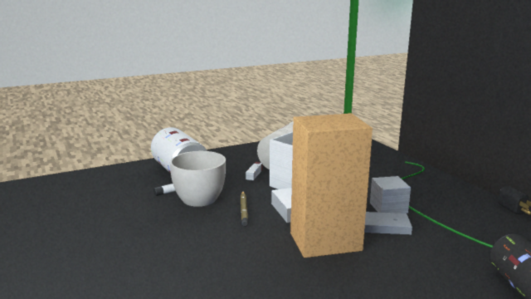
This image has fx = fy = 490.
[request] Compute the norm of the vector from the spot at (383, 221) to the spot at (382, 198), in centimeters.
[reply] 4.5 cm
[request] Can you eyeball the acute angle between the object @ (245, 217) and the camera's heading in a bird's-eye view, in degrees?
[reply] 4 degrees
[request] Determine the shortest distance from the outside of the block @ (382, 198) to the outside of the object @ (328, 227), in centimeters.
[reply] 7.2 cm
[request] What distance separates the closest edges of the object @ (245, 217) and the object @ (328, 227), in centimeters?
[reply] 6.5 cm
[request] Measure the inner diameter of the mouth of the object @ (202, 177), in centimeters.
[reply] 8.3 cm
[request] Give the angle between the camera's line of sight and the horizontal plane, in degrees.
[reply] 20 degrees
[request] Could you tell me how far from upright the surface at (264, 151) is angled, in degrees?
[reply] 0 degrees
